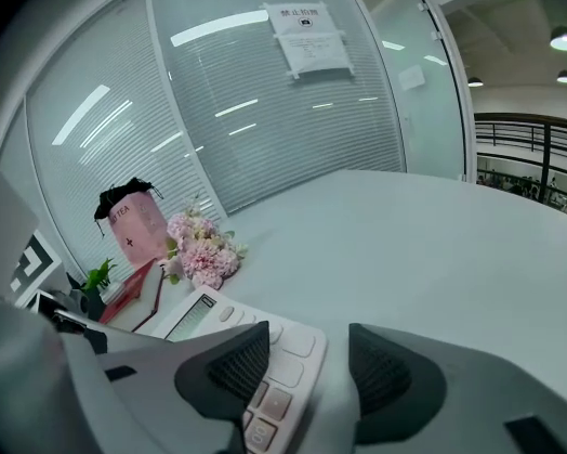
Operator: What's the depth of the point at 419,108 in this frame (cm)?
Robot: 77
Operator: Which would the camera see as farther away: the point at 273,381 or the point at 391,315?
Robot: point at 391,315
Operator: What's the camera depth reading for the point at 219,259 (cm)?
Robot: 25
